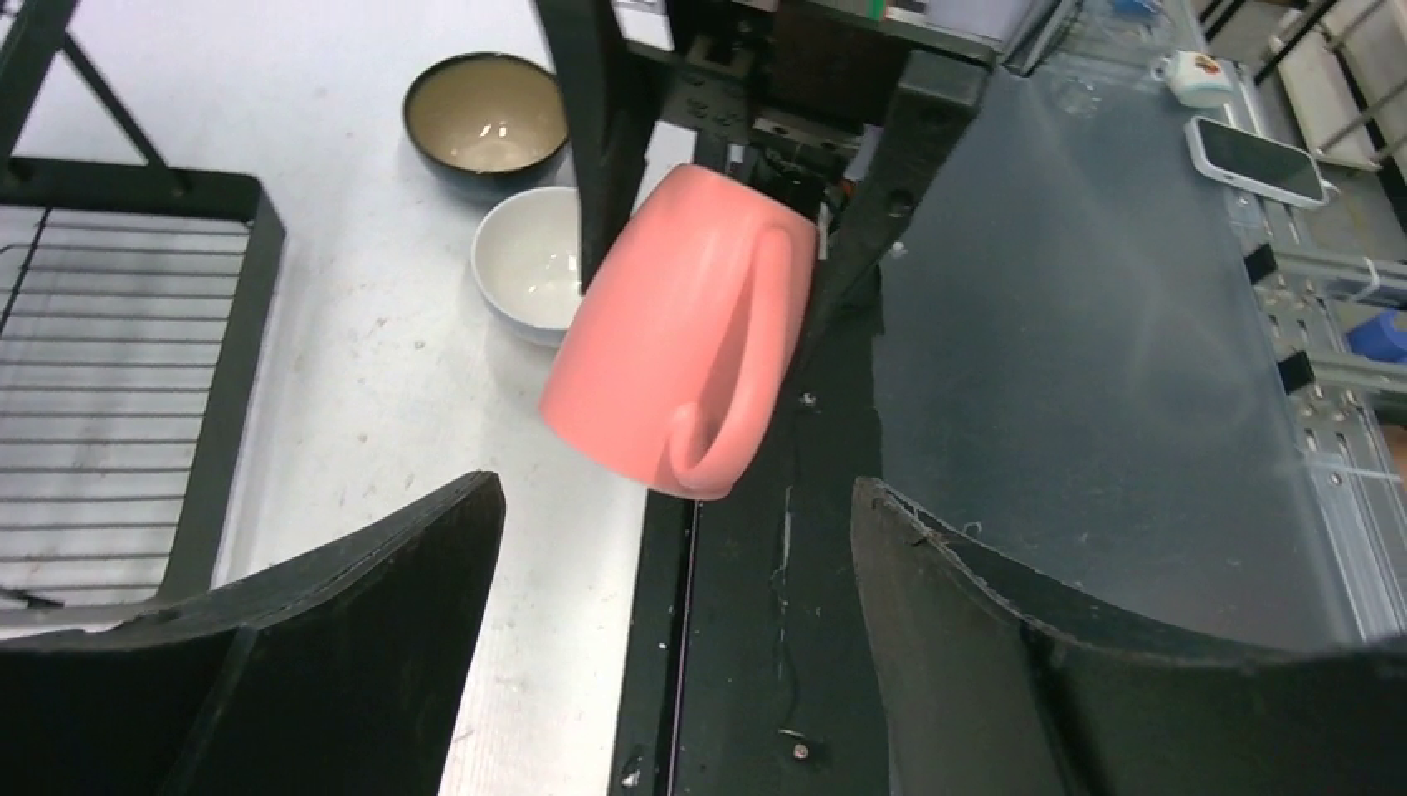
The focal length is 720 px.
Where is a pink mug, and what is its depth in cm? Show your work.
Location: (686, 327)
Endpoints: (624, 475), (753, 191)
Size in pixels = √((753 - 624)² + (475 - 191)²) = 312 px
Actual size ≈ 10.2 cm
Distance from the camera = focal length × actual size / size in pixels = 720 × 10.2 / 312 = 23.5 cm
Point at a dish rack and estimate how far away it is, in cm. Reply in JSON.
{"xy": [138, 244], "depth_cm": 51.2}
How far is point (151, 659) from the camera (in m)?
0.055
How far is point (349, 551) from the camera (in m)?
0.099
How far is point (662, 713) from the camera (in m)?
0.438
